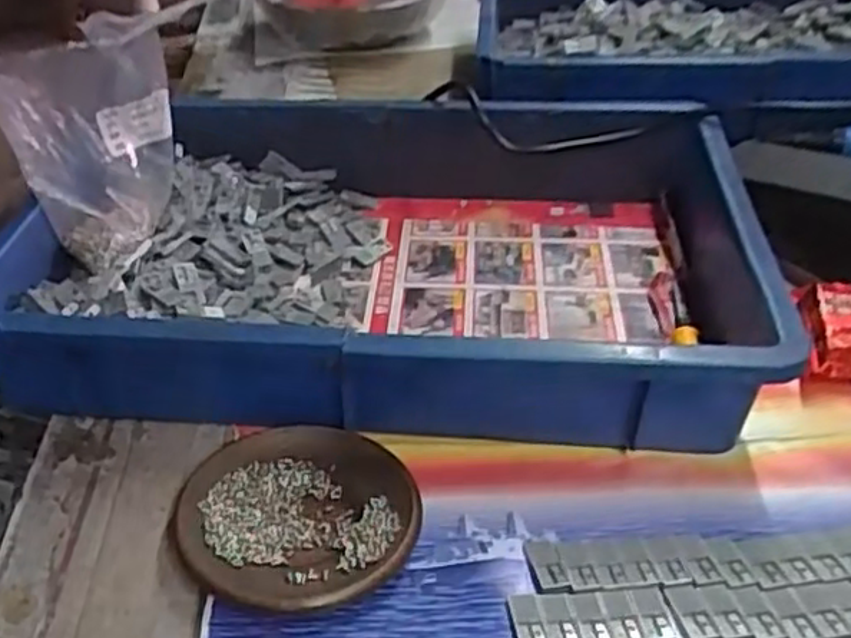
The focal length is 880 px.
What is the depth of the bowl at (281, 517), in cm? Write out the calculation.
Endpoints: (171, 517), (422, 517)
Physical size ≈ 12.1 cm
Size in pixels = 422 − 171 = 251 px
Depth = focal length × physical size / size in pixels = 880 × 12.1 / 251 = 42.4 cm
